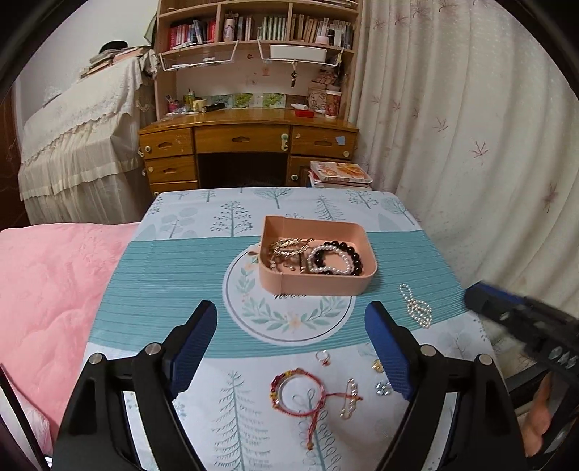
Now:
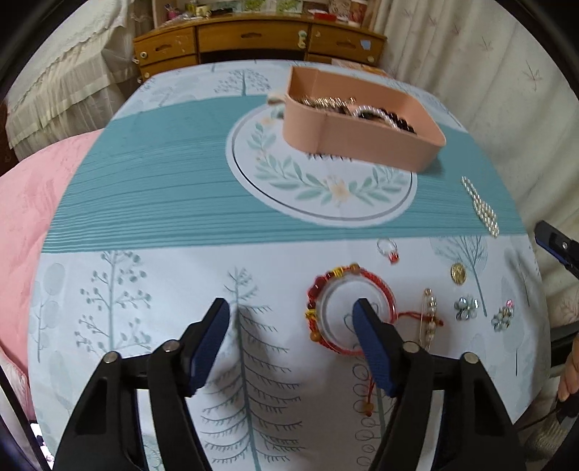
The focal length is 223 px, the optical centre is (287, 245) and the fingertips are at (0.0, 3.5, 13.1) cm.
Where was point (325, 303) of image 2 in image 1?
[281, 389]
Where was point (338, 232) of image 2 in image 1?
[291, 349]
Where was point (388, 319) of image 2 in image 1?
[321, 397]
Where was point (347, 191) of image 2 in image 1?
[299, 321]
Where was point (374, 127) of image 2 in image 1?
[317, 277]
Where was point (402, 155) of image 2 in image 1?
[343, 287]
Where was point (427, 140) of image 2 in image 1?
[359, 276]
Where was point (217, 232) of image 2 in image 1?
[219, 350]
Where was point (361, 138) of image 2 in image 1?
[310, 283]
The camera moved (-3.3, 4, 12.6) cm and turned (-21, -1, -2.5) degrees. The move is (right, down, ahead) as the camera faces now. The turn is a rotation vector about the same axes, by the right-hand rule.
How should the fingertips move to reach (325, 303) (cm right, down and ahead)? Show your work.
Same point in image 1: (281, 389)
Lens distortion: too large to triangulate
Depth by eye: about 14.0 cm
Right of the camera = (x - centre x) * depth / focal length = (325 - 287) * 14.0 / 223 = 2.4 cm
Down from the camera = (y - centre y) * depth / focal length = (303 - 245) * 14.0 / 223 = 3.6 cm
From the fingertips = (right, down, depth) - fingertips = (2.4, 3.6, 14.0) - (0.0, 3.5, 13.1) = (2.4, 0.1, 0.9) cm
Between the fingers? maybe
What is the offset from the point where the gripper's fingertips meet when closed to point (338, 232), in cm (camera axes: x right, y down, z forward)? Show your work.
Same point in image 1: (291, 349)
Lens distortion: small
With the camera's turn undone = (291, 349) rotated by (21, 1, 2.5) degrees = (292, 261)
Disparity in x = 292 - 338 = -46 px
Pixels from centre = 292 - 287 = 5 px
Depth = (focal length * move right - pixels from centre * move ahead) / disparity = (223 * (-3.3) - 5 * 12.6) / (-46) = (-735.9 - 63) / (-46) = -798.9 / (-46) = 17.4 cm
Right of the camera = (x - centre x) * depth / focal length = (338 - 287) * 17.4 / 223 = 4.0 cm
Down from the camera = (y - centre y) * depth / focal length = (232 - 245) * 17.4 / 223 = -1.0 cm
From the fingertips = (right, down, depth) - fingertips = (4.0, -1.0, 17.4) - (0.0, 3.5, 13.1) = (4.0, -4.5, 4.3) cm
Between the fingers? no
